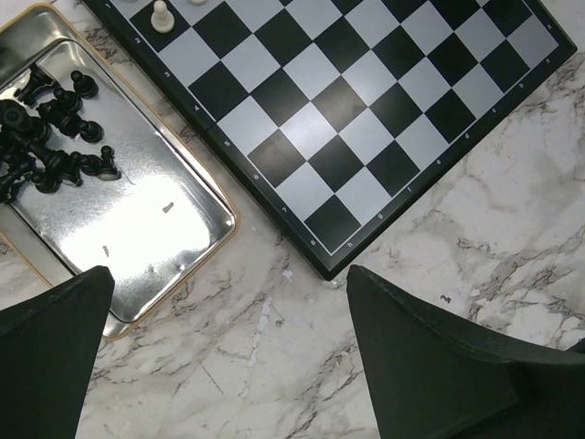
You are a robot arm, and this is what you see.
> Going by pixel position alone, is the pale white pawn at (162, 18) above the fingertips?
Yep.
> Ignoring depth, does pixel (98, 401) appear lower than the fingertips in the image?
Yep.
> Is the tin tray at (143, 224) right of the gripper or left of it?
Left.
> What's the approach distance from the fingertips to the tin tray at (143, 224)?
About 10.6 centimeters.
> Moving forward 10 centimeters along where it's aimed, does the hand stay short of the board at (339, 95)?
Yep.
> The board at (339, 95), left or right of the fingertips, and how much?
Right 7.7 centimeters.
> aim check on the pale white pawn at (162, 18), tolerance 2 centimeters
Nope.
